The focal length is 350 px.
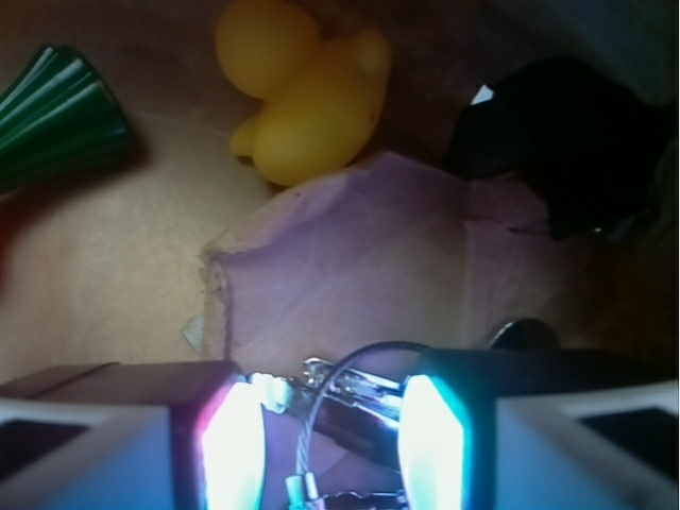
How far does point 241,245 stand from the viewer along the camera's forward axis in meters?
0.063

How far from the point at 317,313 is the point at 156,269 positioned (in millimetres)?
30

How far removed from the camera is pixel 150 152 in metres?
0.066

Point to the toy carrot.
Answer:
[57, 112]

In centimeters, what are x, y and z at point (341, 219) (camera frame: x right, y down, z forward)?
(0.4, -0.8, 6.7)

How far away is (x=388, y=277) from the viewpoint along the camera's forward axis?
2.68 inches

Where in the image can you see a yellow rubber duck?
(303, 89)

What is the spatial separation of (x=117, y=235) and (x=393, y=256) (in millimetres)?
51

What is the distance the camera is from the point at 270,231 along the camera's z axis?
64mm

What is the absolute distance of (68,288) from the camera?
5.7 cm

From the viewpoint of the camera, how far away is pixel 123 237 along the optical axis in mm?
61

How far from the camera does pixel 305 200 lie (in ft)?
0.213

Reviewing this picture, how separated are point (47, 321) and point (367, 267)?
0.185ft

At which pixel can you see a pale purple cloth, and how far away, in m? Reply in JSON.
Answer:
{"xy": [394, 266], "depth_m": 0.069}

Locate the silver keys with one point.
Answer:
[346, 397]

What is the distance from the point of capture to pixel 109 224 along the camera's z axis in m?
0.061

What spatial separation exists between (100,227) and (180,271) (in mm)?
16

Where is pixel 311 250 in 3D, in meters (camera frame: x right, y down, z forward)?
(-0.002, -0.002, 0.066)
